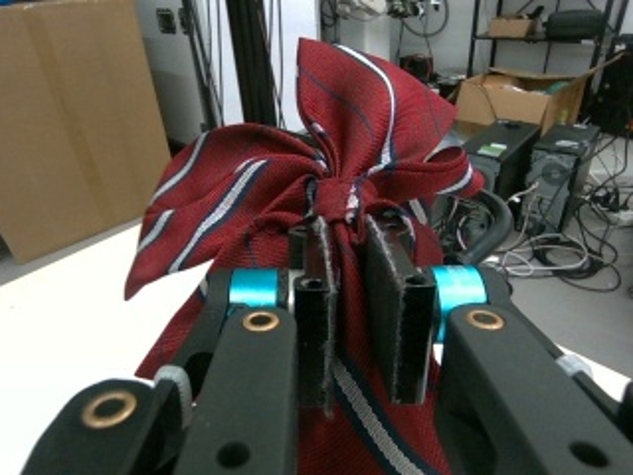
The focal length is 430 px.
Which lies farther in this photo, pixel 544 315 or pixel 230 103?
pixel 230 103

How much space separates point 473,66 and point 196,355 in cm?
333.8

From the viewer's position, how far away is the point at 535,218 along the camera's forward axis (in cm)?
157.6

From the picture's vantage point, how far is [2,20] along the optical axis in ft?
4.536

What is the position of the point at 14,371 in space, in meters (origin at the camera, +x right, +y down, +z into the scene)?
(-0.269, 0.119, 0.370)

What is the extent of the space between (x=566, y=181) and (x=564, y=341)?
0.559m

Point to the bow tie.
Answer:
(327,169)

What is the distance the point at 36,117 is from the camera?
5.112 feet

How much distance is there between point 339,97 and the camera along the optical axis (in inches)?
5.98

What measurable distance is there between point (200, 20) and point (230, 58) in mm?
147

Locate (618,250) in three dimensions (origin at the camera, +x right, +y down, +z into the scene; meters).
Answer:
(1.052, 0.045, 1.533)

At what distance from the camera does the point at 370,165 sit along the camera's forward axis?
5.42 inches

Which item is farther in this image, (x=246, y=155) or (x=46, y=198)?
(x=46, y=198)

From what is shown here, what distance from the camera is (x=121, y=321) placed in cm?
41.6

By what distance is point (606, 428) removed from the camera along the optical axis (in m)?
0.049

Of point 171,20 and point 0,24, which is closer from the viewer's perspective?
point 0,24

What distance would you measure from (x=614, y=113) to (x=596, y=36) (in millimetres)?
425

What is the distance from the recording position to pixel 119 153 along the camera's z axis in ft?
5.930
